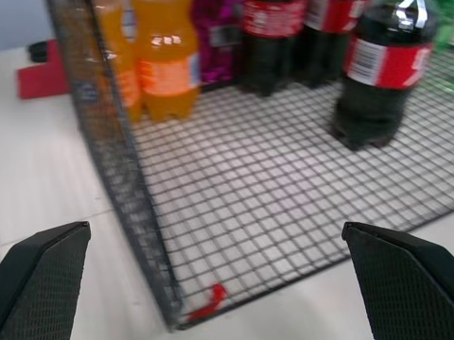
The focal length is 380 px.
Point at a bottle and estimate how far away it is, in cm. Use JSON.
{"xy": [395, 30], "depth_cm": 27.4}
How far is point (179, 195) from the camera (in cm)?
31.5
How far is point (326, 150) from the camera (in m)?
0.347
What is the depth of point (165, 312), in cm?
23.5
